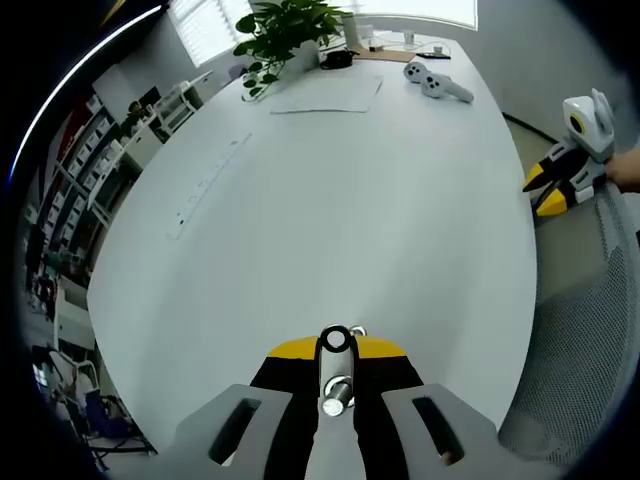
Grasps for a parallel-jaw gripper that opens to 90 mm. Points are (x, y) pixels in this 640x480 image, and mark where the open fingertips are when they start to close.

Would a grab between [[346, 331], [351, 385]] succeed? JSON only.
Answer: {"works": false, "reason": "finger_hits_object"}

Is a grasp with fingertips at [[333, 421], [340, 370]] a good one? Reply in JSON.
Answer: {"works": true}

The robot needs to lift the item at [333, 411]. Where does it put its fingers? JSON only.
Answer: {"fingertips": [[338, 375], [342, 418]]}

